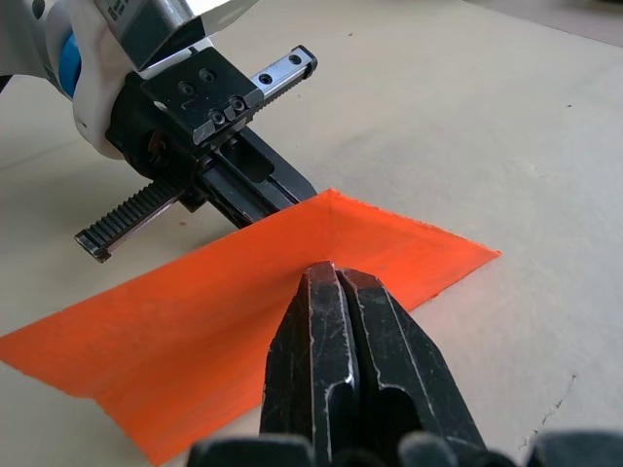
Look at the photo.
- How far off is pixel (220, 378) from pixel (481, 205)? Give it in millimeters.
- It's about 137 millimetres.
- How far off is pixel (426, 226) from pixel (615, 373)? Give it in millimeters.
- It's about 79 millimetres.
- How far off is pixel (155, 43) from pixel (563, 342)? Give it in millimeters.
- It's about 160 millimetres.
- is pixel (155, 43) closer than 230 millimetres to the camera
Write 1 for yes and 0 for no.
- 1
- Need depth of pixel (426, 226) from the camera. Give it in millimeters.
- Around 125 millimetres.
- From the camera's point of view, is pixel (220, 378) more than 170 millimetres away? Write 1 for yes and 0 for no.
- 0
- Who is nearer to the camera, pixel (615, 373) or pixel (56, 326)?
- Should be pixel (56, 326).
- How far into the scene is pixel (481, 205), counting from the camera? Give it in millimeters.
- 176 millimetres from the camera.
